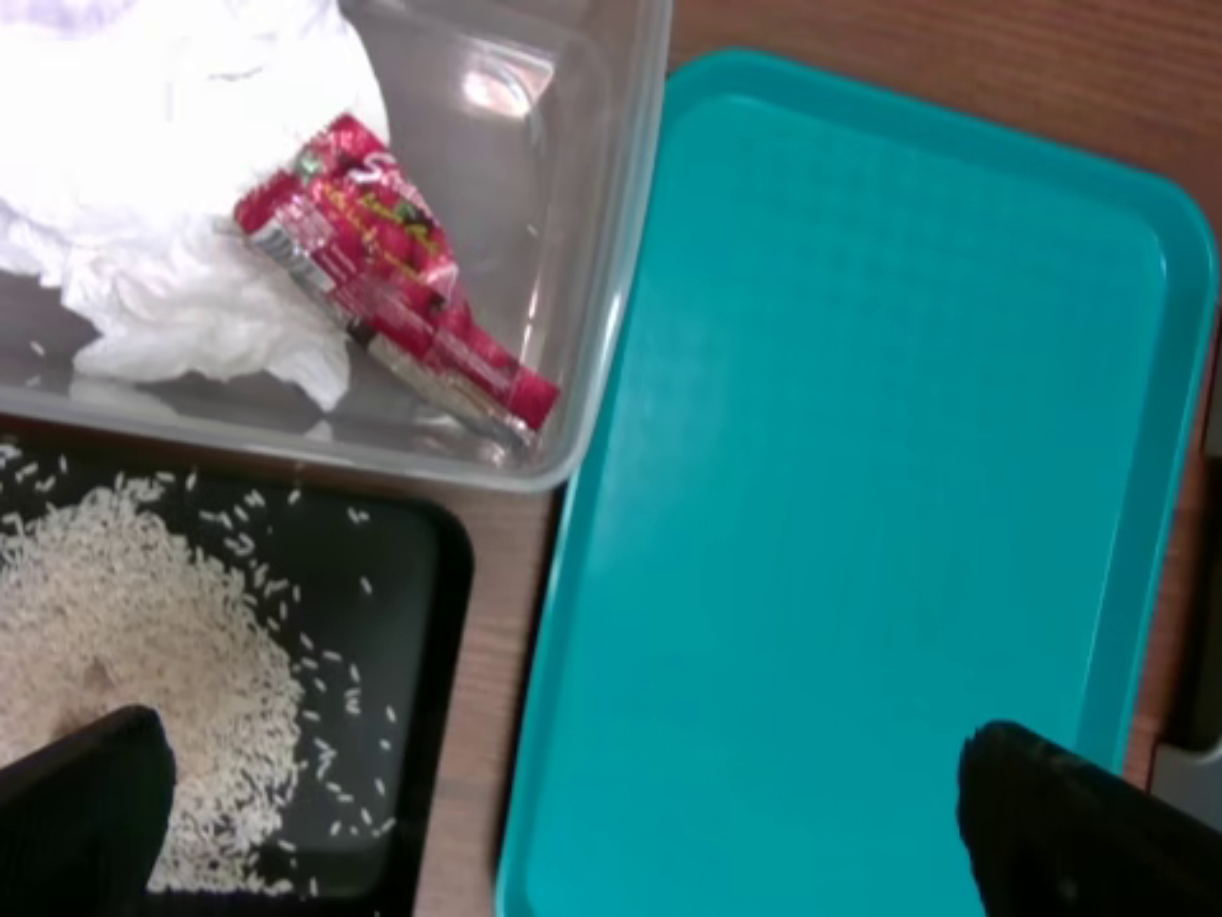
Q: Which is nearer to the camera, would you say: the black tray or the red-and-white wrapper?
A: The red-and-white wrapper
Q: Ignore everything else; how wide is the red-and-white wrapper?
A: 4.5 centimeters
